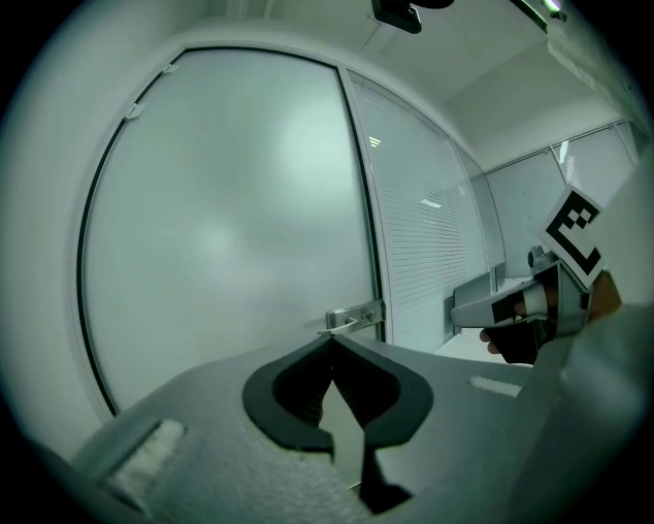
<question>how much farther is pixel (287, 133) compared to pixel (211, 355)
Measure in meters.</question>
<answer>Approximately 0.131 m</answer>
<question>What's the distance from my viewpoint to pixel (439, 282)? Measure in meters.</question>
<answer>Approximately 0.619 m</answer>
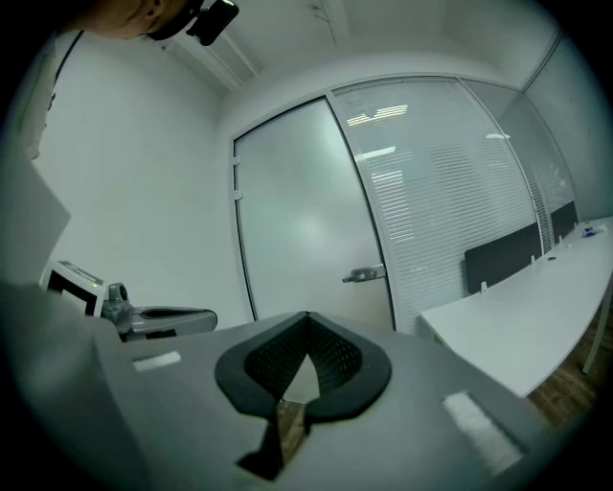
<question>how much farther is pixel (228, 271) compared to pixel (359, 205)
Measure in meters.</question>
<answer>Approximately 0.213 m</answer>
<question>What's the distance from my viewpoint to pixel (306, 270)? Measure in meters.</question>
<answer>Approximately 0.809 m</answer>
